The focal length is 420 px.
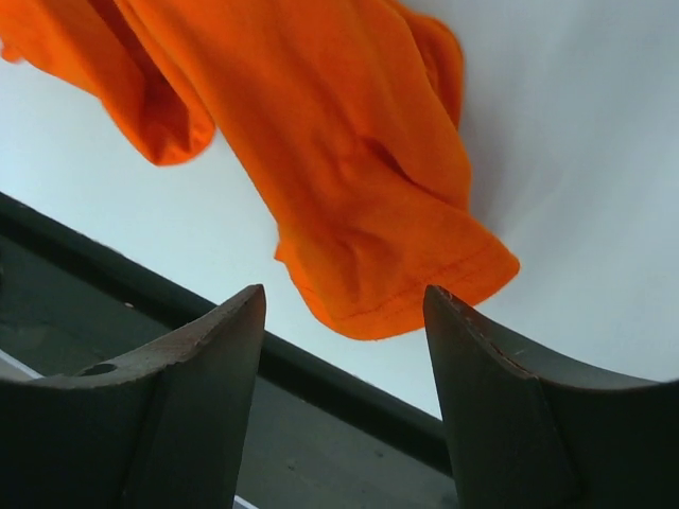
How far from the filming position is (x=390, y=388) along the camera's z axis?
25.6 cm

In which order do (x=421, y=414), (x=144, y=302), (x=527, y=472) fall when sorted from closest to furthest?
(x=527, y=472), (x=421, y=414), (x=144, y=302)

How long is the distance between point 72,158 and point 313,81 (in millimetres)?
206

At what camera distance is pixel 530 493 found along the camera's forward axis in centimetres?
6.6

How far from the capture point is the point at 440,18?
0.189 m

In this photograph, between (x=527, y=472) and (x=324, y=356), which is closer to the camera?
(x=527, y=472)

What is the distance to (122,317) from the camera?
1.033 ft

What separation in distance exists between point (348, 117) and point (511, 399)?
0.147m

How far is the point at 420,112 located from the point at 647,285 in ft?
0.441

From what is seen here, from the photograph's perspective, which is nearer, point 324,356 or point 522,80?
point 522,80

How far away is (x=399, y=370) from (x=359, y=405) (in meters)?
0.040

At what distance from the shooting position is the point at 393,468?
26.8 cm

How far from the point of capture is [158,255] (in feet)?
0.945

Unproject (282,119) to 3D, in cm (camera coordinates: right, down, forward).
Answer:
(-2.8, -6.3, 19.0)

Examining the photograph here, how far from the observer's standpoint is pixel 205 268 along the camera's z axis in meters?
0.278

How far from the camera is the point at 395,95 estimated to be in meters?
0.173

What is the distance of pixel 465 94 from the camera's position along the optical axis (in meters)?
0.195

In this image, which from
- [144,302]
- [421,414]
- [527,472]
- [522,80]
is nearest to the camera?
[527,472]

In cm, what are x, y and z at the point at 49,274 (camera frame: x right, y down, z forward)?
(-23.7, 1.3, 32.9)

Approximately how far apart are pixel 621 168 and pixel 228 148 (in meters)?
0.203

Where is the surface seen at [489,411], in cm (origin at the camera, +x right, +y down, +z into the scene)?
(2.9, 3.1, 8.3)

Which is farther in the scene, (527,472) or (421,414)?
(421,414)
